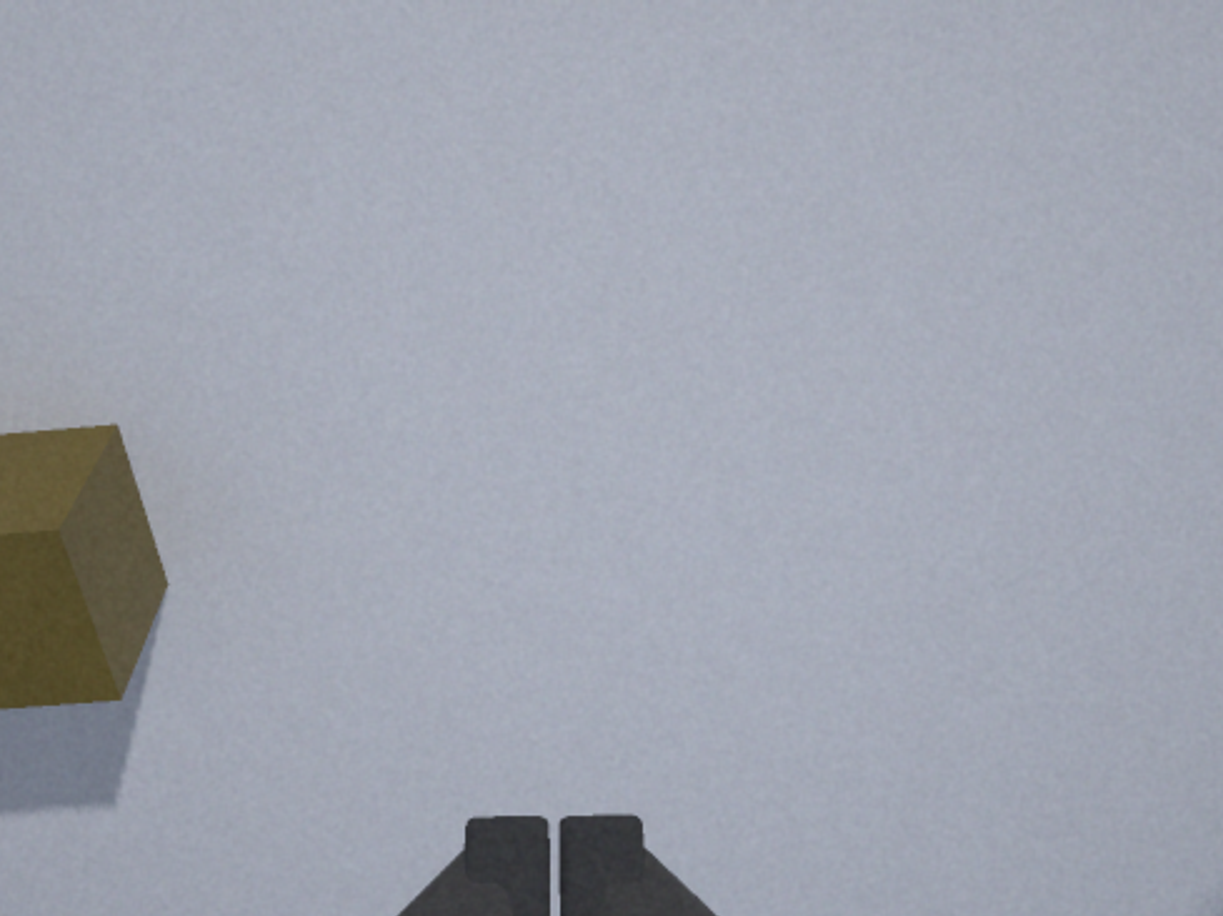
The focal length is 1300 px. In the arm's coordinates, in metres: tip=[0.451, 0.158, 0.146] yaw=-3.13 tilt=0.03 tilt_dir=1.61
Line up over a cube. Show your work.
Cube: at (13, 569)
Where the gripper would land: (547, 323)
Gap right in the image ≈ -0.076 m
Gap up in the image ≈ -0.023 m
Image right, in the arm's axes = (cos(yaw), sin(yaw)) = (cos(-3.13), sin(-3.13)) = (-1.000, -0.012)
Image up, in the arm's axes = (-sin(yaw), cos(yaw)) = (0.012, -1.000)
Move = gap right × image right + gap up × image up = -0.076 × (-1.000, -0.012) + (-0.023) × (0.012, -1.000) = (0.076, 0.024) m
New position = tip + move = (0.451, 0.158) + (0.076, 0.024) = (0.527, 0.182) m
Length of the move = √(0.076² + 0.024²) = 0.080 m
Lined up before the move (within 0.02 m)? 0.080 ≥ 0.02, so no
